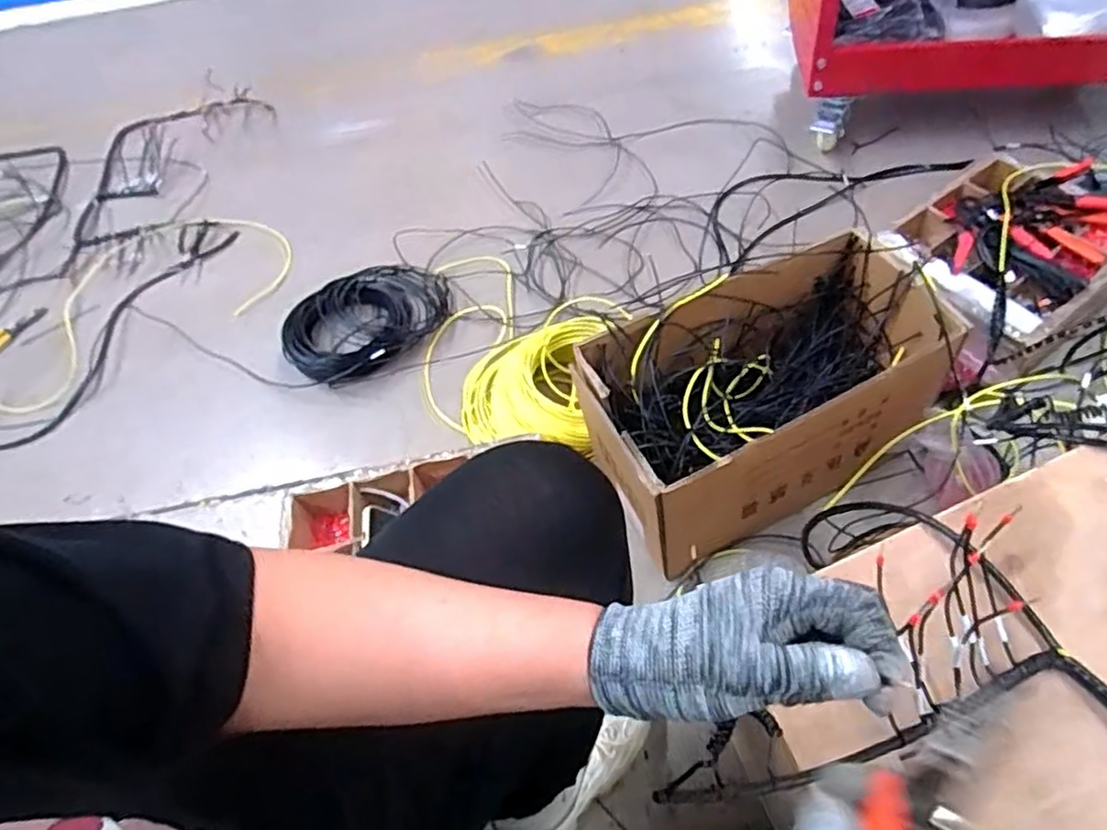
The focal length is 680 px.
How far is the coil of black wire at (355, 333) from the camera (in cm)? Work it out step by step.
Endpoints: (293, 365), (440, 274)
True span ≈ 28.2 cm
Span in the image = √((440 - 293)² + (365 - 274)²) = 173 px
Distance = focal length × true span / span in the image = 680 × 28.2 / 173 = 110.8 cm
